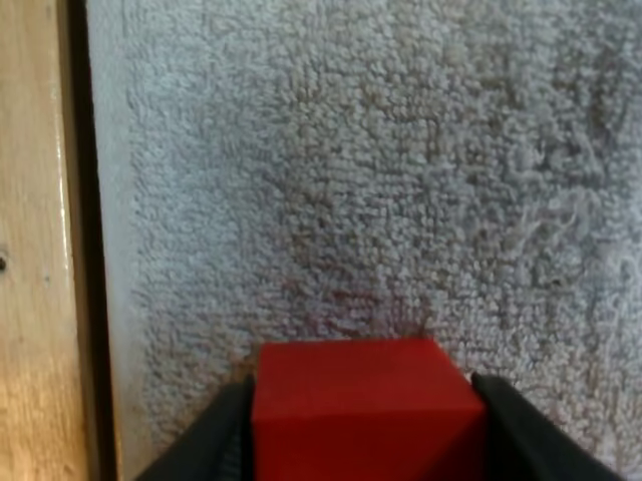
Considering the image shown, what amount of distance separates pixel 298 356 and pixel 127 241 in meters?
0.042

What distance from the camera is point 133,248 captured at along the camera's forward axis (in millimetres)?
125

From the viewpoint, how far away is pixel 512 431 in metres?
0.083

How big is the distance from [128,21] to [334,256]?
6.0 centimetres

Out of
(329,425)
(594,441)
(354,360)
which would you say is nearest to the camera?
(329,425)

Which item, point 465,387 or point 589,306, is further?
point 589,306

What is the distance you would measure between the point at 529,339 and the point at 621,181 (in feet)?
0.124

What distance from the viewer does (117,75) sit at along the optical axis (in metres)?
0.118

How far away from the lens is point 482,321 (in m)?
0.131

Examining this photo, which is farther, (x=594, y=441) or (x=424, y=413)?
(x=594, y=441)

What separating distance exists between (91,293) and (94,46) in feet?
0.164

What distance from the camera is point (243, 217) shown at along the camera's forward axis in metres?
0.125

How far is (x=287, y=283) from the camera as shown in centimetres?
12.8

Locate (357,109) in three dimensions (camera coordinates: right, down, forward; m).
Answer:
(0.006, -0.028, 0.122)

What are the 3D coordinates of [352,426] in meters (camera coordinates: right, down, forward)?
(0.004, 0.026, 0.090)

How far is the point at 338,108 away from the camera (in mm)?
122

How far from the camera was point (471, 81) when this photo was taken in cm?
12.2

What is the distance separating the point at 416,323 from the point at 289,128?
0.049 meters

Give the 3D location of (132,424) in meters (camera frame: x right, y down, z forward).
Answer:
(-0.042, 0.037, 0.131)

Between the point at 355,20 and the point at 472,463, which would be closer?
the point at 472,463

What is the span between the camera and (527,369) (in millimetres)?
134

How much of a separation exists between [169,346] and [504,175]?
0.078 m

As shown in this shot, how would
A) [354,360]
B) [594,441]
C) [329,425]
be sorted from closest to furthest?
[329,425] < [354,360] < [594,441]
